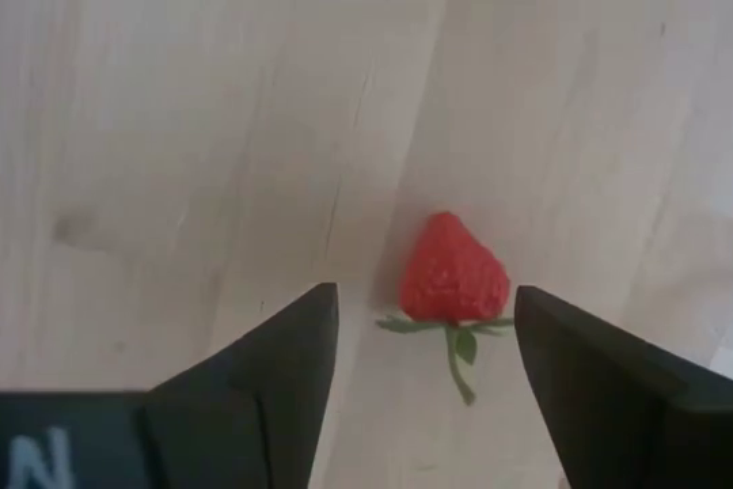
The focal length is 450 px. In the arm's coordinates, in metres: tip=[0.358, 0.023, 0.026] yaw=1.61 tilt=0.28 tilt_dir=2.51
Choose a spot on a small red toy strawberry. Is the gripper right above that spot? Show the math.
Small red toy strawberry: at (454, 269)
Going straight down, the gripper lands at: (400, 289)
Gap right in the picture ≈ 0.014 m
Gap up in the picture ≈ 0.008 m
Picture right, in the arm's axes = (cos(yaw), sin(yaw)) = (cos(1.61), sin(1.61)) = (-0.039, 0.999)
Picture up, in the arm's axes = (-sin(yaw), cos(yaw)) = (-0.999, -0.039)
Move = gap right · picture right + gap up · picture up = 0.014 · (-0.039, 0.999) + 0.008 · (-0.999, -0.039) = (-0.009, 0.014) m
Target = tip + move = (0.358, 0.023) + (-0.009, 0.014) = (0.349, 0.037) m
Distance to move = √((-0.009)² + 0.014²) = 0.017 m
Lined up (within 0.02 m)? 0.017 < 0.02, so yes
